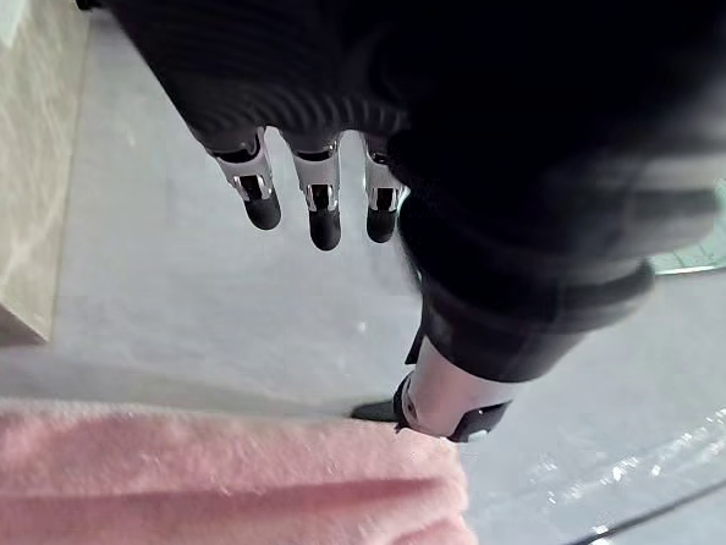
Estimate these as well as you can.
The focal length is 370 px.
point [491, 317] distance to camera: 73 millimeters.
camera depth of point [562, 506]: 272 millimeters.
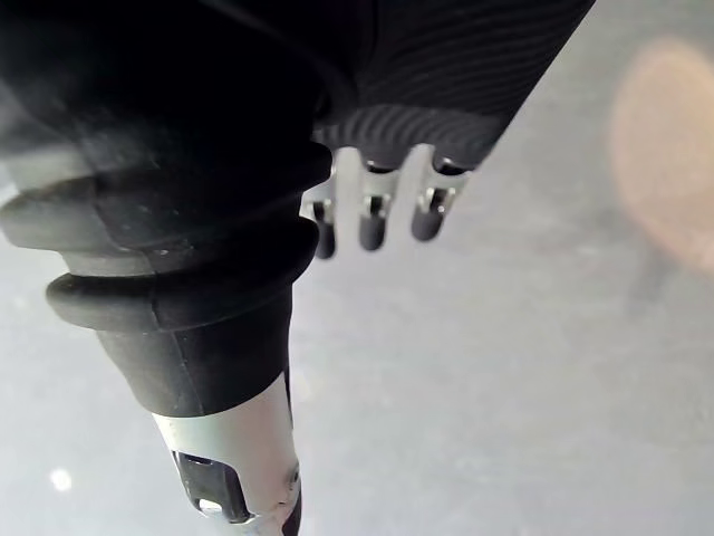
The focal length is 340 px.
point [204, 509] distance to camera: 91 millimeters.
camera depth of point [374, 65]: 67 millimeters.
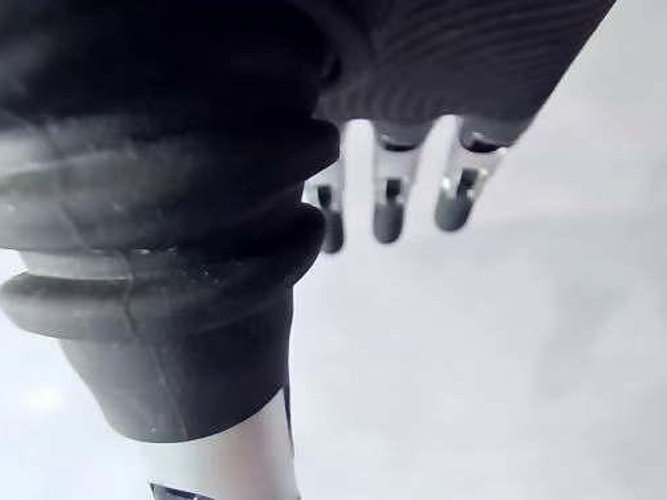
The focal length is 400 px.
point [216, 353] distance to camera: 73 millimeters.
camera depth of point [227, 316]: 65 millimeters.
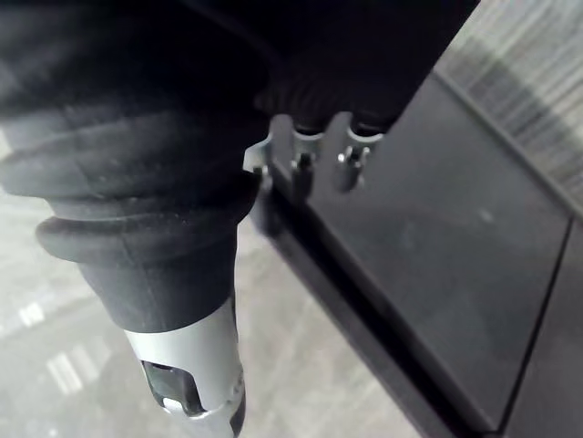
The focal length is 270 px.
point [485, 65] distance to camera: 545 millimeters.
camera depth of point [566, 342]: 229 millimeters.
